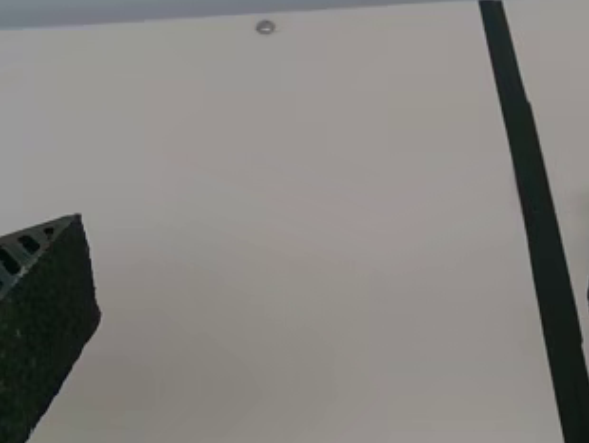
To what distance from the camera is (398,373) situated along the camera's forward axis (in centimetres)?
37.7

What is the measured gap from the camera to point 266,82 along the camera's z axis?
524 mm

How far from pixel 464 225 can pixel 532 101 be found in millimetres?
113

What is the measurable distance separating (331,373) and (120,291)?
13.2cm

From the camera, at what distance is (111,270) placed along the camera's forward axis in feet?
1.455

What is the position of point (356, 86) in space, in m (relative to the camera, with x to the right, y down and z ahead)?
(0.043, -0.092, 0.510)

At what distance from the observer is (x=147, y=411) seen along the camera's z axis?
1.264 ft

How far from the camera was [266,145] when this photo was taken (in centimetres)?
48.8

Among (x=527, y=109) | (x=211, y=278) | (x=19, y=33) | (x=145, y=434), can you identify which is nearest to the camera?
(x=145, y=434)

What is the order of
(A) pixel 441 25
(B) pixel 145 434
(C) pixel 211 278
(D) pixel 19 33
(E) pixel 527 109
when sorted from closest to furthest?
1. (B) pixel 145 434
2. (C) pixel 211 278
3. (E) pixel 527 109
4. (A) pixel 441 25
5. (D) pixel 19 33

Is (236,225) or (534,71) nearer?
(236,225)

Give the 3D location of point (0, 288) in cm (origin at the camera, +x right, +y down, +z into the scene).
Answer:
(-3.7, 0.9, 10.0)

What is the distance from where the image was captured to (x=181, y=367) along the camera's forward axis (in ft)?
1.304

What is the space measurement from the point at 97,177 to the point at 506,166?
25.6cm

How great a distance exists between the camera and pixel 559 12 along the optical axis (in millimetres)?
531

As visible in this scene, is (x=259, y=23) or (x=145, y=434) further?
(x=259, y=23)

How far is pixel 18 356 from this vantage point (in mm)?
101

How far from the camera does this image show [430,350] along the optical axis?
0.382 meters

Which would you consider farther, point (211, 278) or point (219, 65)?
point (219, 65)

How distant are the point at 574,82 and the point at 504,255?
0.153 meters

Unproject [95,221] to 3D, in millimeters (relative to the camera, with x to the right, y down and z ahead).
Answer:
(-118, 0, 467)

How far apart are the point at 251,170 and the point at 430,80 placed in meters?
0.137

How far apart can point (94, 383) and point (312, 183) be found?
0.169 metres
